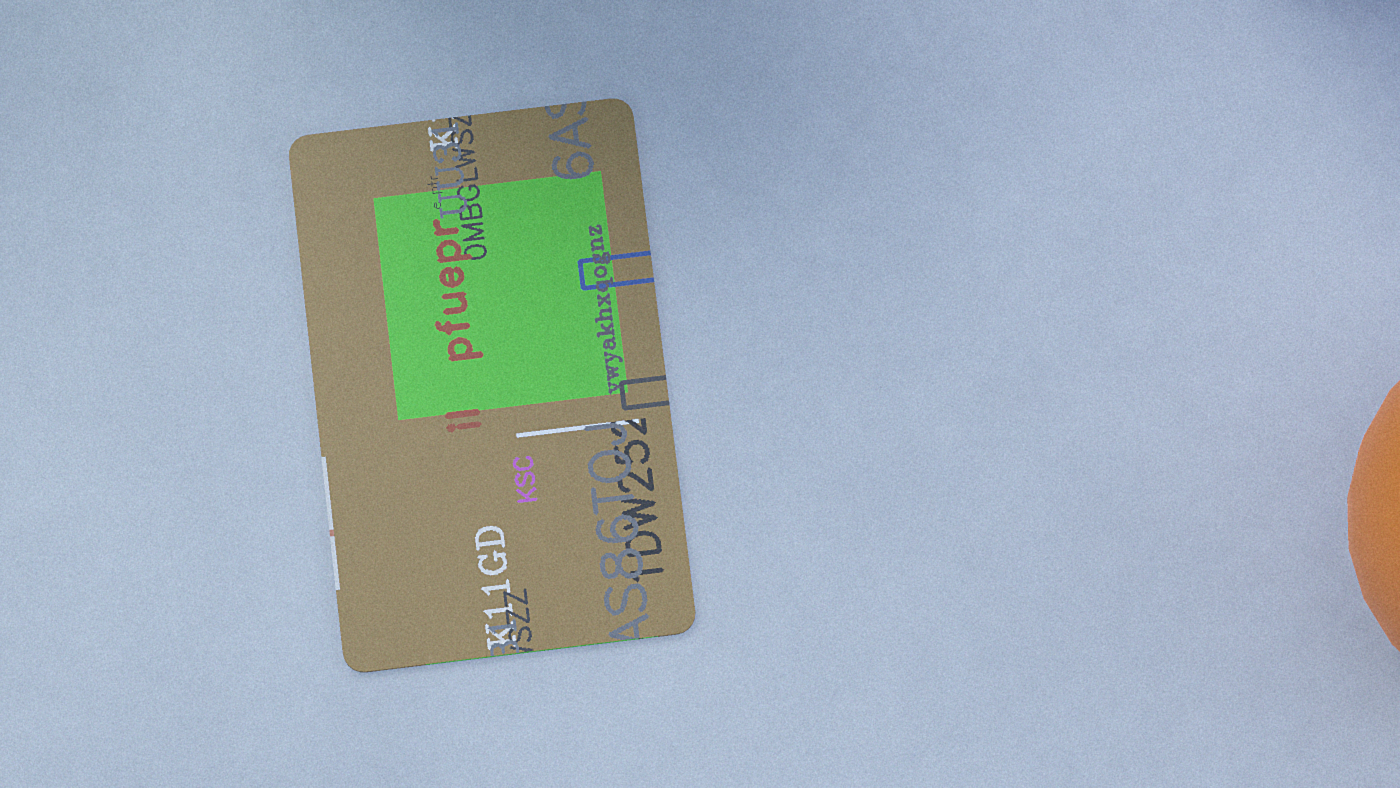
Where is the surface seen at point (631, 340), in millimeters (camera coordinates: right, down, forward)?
(-11, -8, 892)

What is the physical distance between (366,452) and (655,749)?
0.211ft

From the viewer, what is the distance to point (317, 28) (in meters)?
0.906

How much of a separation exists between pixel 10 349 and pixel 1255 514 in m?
0.193

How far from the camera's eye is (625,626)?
34.65 inches

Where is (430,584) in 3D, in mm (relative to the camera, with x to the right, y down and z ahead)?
(-41, 29, 882)

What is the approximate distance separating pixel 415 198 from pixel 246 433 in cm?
4.5

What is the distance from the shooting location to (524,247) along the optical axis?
896 mm

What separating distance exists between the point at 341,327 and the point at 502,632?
0.179 ft

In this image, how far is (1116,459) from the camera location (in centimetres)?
88.7

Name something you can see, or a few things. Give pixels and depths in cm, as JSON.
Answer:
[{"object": "card", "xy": [490, 386], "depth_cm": 89.0}]

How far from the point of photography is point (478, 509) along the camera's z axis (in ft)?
2.904

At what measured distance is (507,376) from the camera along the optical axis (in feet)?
2.922

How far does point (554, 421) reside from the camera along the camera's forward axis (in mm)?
889

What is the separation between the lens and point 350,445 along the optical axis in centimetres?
88.8
